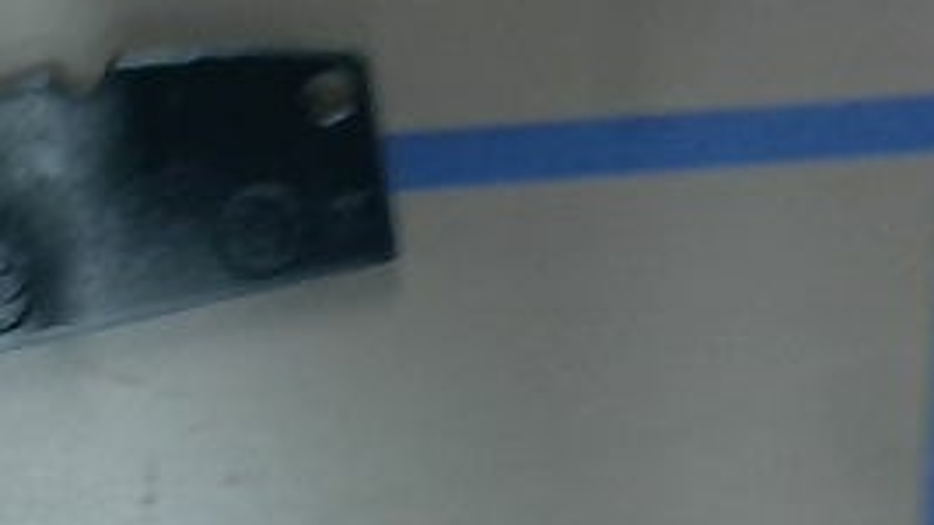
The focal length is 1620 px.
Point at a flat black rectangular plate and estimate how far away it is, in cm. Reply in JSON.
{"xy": [110, 204], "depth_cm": 26.1}
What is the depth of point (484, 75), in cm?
27.1
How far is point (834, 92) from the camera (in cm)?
27.8
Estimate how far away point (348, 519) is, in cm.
29.1
